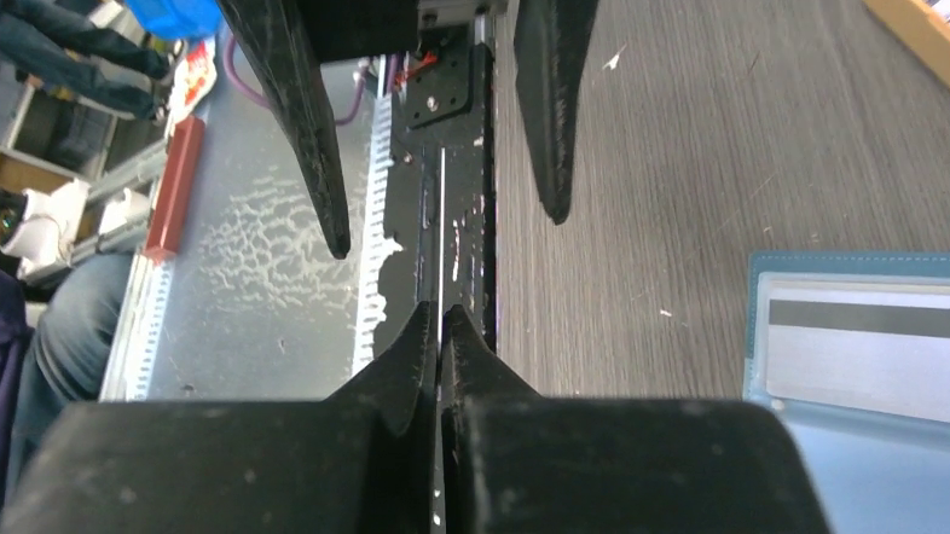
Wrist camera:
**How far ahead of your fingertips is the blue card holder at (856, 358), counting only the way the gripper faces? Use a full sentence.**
Projected onto the approach axis, the distance from the fingertips to the blue card holder at (856, 358) comes to 32 millimeters.

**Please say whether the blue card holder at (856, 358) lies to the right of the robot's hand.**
yes

